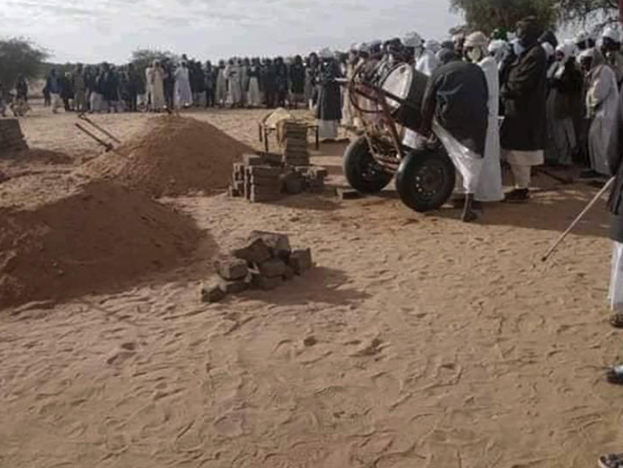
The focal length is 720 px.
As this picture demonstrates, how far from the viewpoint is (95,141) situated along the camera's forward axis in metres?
14.9

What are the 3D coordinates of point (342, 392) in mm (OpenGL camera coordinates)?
(165, -845, -3865)

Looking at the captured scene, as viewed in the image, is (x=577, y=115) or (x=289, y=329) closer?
(x=289, y=329)

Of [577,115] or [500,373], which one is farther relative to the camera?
[577,115]

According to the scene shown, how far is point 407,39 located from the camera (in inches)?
493

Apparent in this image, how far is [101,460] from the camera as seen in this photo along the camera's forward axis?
3.27 meters

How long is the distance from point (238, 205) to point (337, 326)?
14.6 ft

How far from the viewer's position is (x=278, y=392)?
388 cm

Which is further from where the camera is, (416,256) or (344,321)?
(416,256)

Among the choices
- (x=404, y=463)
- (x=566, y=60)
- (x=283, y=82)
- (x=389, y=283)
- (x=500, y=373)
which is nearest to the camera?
(x=404, y=463)

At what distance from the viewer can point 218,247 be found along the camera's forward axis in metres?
7.02

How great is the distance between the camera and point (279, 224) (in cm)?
789

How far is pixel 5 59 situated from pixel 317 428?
3729 centimetres

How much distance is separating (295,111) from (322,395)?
741 inches

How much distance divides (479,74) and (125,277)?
13.1ft

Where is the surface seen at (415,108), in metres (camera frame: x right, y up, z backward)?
(1.14, 1.38, -7.79)

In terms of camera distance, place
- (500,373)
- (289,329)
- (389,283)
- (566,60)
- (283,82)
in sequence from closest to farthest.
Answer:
(500,373) → (289,329) → (389,283) → (566,60) → (283,82)

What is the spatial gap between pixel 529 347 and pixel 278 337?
1.56 metres

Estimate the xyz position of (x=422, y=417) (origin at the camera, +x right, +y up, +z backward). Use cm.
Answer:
(55, -90, -357)

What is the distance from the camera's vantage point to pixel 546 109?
8.96 meters

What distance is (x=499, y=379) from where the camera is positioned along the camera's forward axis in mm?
3937

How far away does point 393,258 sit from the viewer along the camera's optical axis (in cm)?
632

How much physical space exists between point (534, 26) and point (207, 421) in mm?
5973
